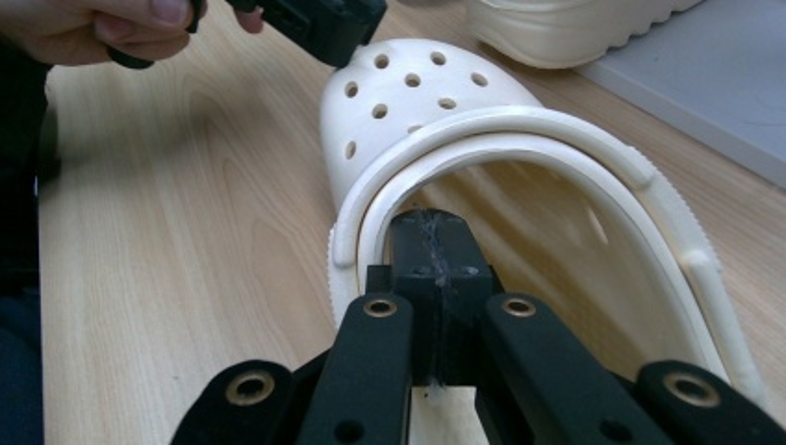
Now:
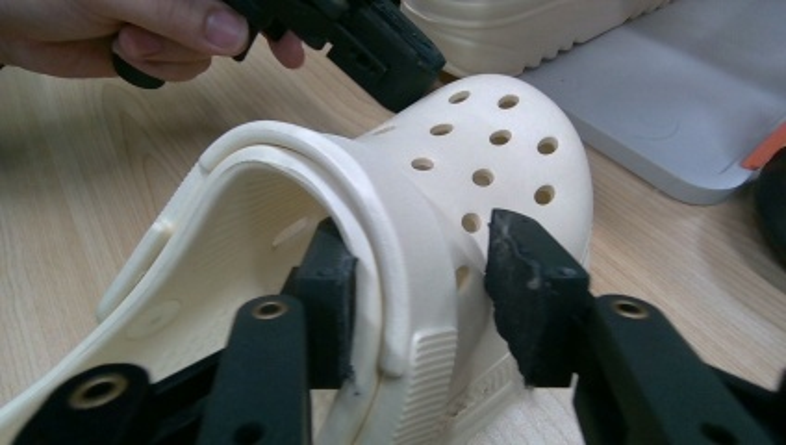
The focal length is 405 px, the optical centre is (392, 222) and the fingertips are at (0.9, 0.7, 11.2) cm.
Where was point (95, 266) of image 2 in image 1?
[184, 265]
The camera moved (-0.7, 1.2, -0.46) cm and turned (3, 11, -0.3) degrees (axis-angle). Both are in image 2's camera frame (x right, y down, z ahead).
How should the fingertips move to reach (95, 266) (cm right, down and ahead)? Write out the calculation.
Same point in image 1: (184, 265)
Lens distortion: small
With the camera's turn undone = (184, 265) rotated by (-3, -11, 0.3) degrees = (71, 292)
Shift in y = 292 − 266 = 26 px
Pixels from centre = 292 − 222 = 70 px
Depth = (focal length × move down − pixels from centre × move ahead) / shift = (405 × 1.2 − 70 × (-0.46)) / 26 = (486 − (-32.2)) / 26 = 518.2 / 26 = 19.9 cm
Right of the camera ≈ -14.8 cm
Down from the camera ≈ 2.2 cm
Offset = (right, down, depth) − fingertips = (-14.8, 2.2, 19.9) − (0.9, 0.7, 11.2) = (-15.7, 1.5, 8.7) cm
Between the fingers? no
